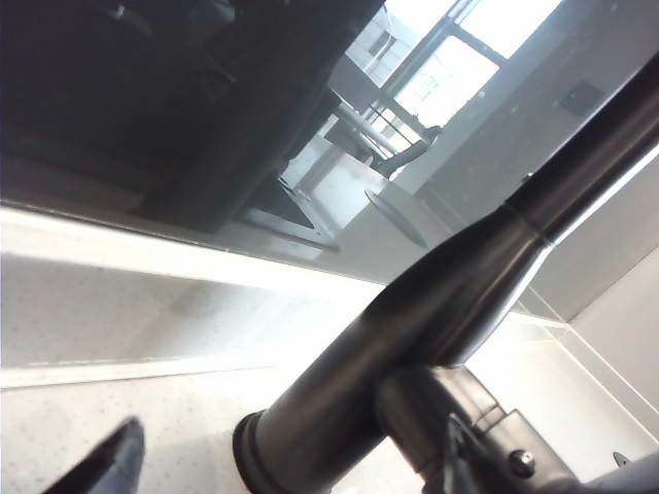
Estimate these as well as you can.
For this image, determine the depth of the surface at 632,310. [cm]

107.8 centimeters.

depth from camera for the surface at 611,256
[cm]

87.7 centimeters.

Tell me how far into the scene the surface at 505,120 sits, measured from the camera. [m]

0.301 meters.

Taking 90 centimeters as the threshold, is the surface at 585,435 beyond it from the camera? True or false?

False.

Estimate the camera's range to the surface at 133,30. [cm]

12.9 centimeters.

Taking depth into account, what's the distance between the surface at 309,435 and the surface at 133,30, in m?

0.149 meters.

